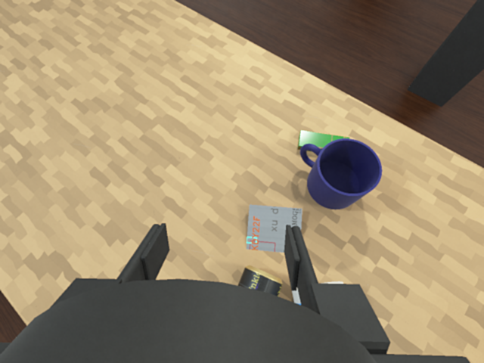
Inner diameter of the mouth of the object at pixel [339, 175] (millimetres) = 76
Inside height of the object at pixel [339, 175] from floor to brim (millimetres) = 66
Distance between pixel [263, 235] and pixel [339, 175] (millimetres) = 155
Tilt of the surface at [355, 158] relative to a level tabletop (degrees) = 90
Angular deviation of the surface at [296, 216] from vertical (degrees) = 75
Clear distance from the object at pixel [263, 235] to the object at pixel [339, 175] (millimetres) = 28
